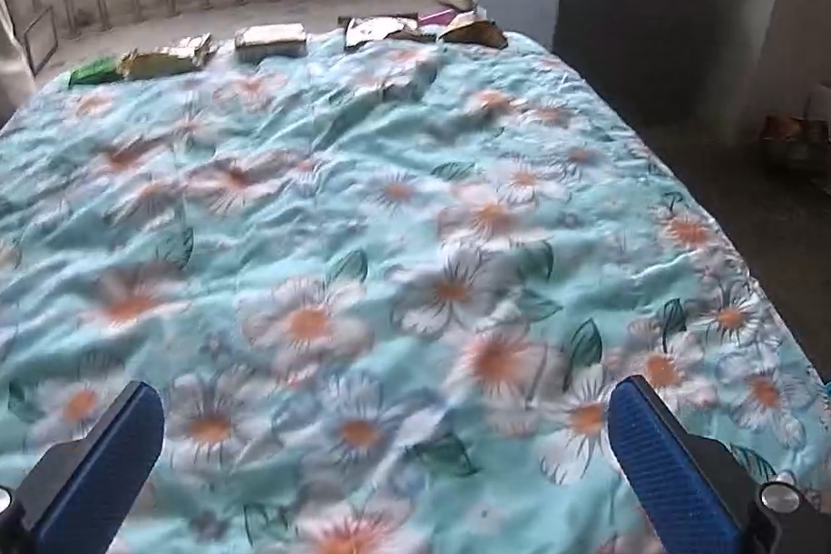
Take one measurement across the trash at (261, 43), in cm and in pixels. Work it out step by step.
True span: about 7.7 cm
Edges: (234, 48), (307, 36)
Span in the image = sqrt((307 - 234)^2 + (48 - 36)^2) = 74 px
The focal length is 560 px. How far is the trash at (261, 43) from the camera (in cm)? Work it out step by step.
Distance = focal length * true span / span in the image = 560 * 7.7 / 74 = 58.3 cm
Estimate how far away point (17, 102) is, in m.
1.238
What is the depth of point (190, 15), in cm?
214.8
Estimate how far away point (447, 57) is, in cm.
52.5
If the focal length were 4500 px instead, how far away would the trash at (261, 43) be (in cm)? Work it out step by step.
Distance = focal length * true span / span in the image = 4500 * 7.7 / 74 = 468.2 cm
